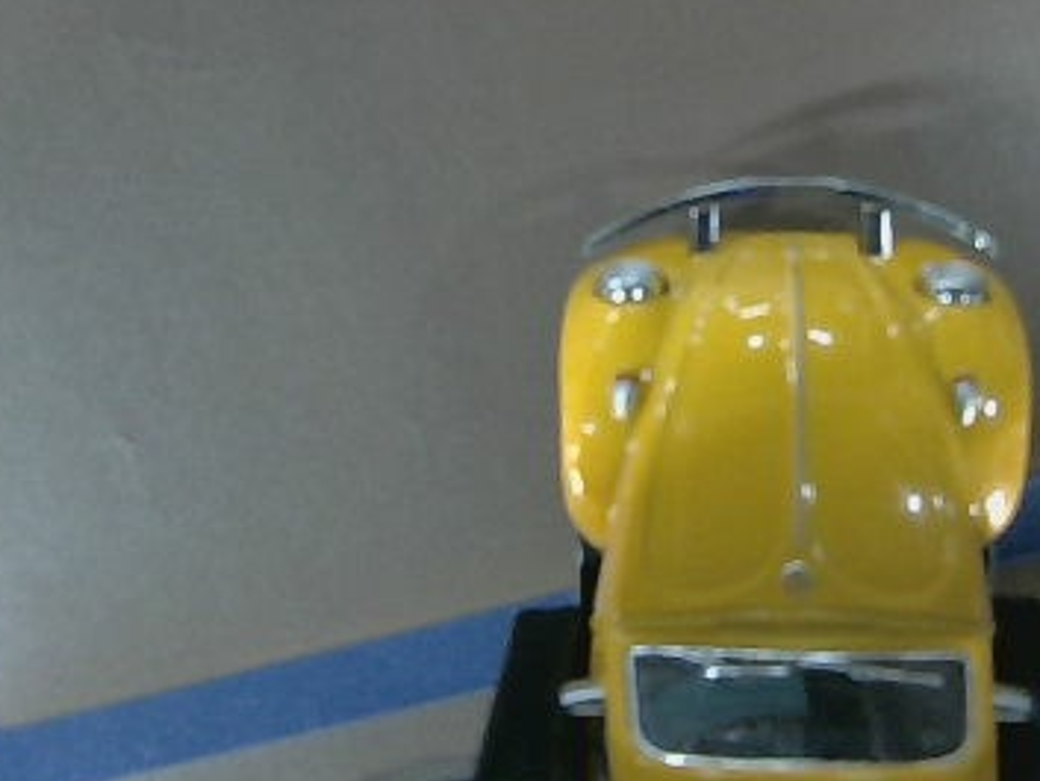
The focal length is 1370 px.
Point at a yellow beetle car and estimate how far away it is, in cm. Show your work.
Position in the image: (796, 358)
Edge pixels: (584, 540), (991, 540)
Size in pixels = 991 − 584 = 407 px
True size ≈ 4.1 cm
Distance from the camera = focal length × true size ÷ size in pixels = 1370 × 4.1 ÷ 407 = 13.8 cm
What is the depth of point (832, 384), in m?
0.132
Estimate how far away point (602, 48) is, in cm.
16.7
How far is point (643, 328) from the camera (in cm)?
14.0
